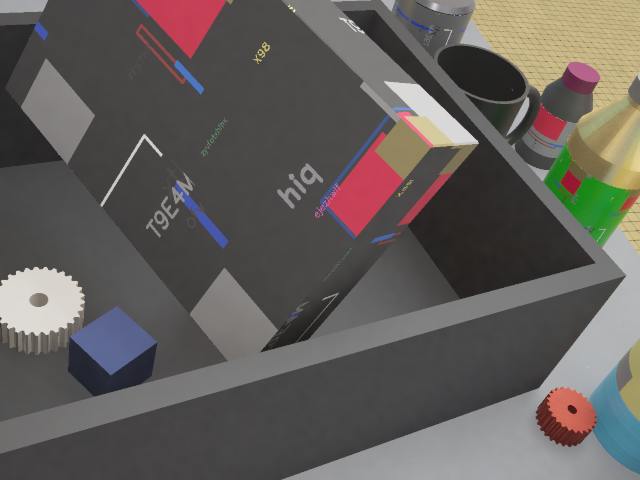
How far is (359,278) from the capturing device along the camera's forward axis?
16.69 inches

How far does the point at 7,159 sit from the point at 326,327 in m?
0.256

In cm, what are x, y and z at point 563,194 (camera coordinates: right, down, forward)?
(18.1, -3.4, 59.3)

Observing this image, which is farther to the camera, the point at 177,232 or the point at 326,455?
the point at 326,455

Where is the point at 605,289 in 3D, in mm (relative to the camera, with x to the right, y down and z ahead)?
(169, 29, 473)

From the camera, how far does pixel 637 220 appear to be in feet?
6.994

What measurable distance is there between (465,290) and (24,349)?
0.305m

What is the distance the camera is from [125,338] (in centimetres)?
45.4

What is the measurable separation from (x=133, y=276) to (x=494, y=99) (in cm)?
34.2

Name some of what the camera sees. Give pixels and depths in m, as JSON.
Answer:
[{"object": "gear", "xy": [40, 310], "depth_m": 0.471}]

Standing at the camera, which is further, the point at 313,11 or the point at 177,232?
the point at 177,232

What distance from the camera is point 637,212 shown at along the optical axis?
2.158 metres

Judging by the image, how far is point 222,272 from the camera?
40.2 cm

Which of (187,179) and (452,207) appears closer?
(187,179)

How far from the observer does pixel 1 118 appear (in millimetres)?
539

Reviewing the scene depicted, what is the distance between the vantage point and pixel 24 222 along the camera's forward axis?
0.540m

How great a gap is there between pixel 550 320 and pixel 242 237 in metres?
0.196

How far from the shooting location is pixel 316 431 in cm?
43.0
